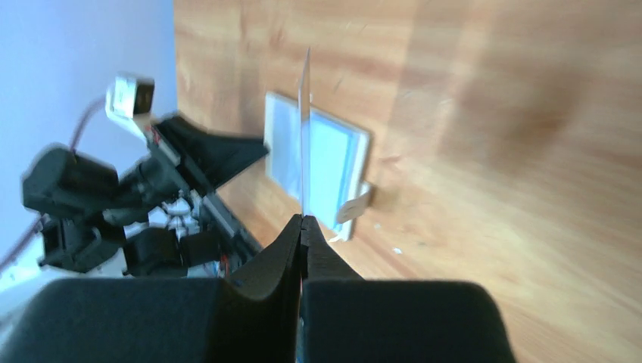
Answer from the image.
Q1. What's the depth of point (497, 23) in this frame?
A1. It's about 17.5 centimetres away.

Q2. Is point (618, 71) nearer to the camera than point (550, 271), or the other way round?
A2. point (618, 71)

Q3. Need depth of point (412, 233) from the camera.
A3. 24.4 centimetres from the camera.

Q4. Range to point (220, 159)?
A4. Looks like 38.3 centimetres.

Q5. Checking: how far is point (378, 212) from my camera right now?
A5. I'd say 26.8 centimetres.

Q6. So how far away from us is point (468, 23) in this picture?
A6. I'd say 18.7 centimetres.

Q7. How far is point (220, 159) away from point (378, 212)?
A7. It's about 20.7 centimetres.

